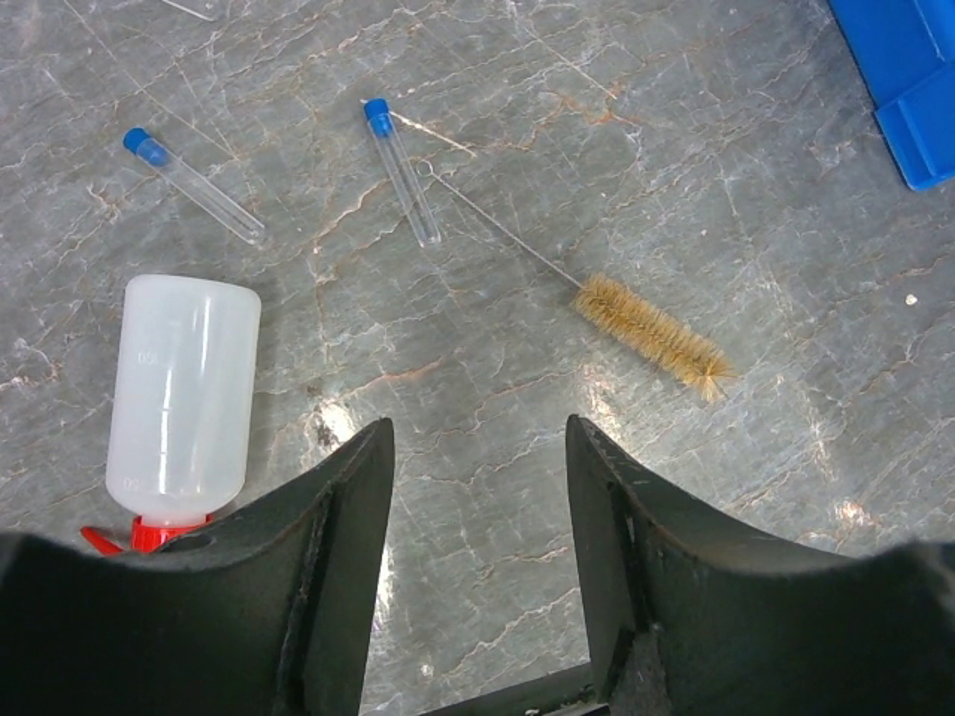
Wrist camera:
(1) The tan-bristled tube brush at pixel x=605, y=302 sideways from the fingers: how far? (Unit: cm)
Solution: 6.6 right
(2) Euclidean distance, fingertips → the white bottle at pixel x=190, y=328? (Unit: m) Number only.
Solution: 0.174
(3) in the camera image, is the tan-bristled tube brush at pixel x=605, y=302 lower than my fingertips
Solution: no
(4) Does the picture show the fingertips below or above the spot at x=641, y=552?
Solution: above
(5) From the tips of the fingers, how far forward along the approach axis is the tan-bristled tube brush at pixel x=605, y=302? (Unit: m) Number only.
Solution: 0.143
